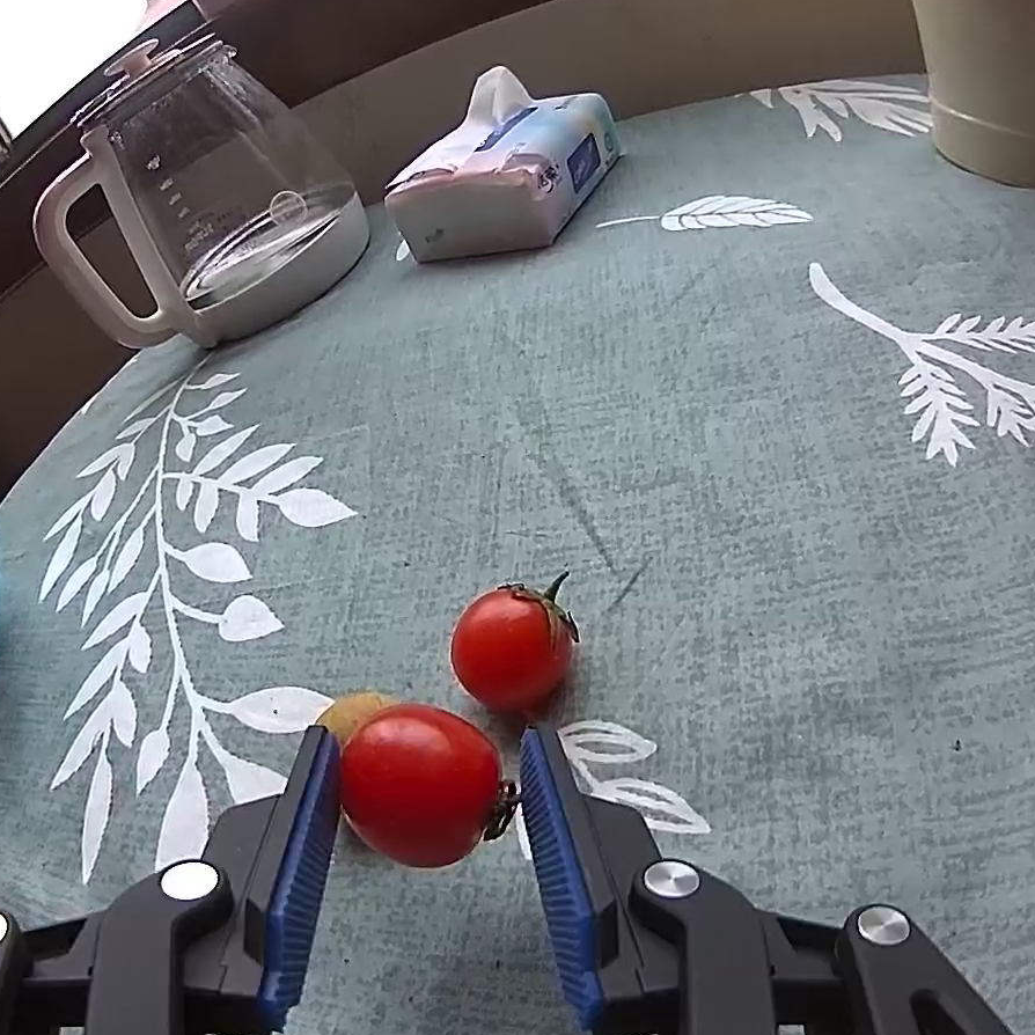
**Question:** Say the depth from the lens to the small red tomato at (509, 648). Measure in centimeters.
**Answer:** Estimated at 15.6 cm.

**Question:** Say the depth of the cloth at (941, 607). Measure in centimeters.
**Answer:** Estimated at 12.9 cm.

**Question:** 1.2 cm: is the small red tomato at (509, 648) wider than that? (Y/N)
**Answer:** Y

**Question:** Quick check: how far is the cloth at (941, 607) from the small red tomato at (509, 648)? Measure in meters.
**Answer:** roughly 0.100 m

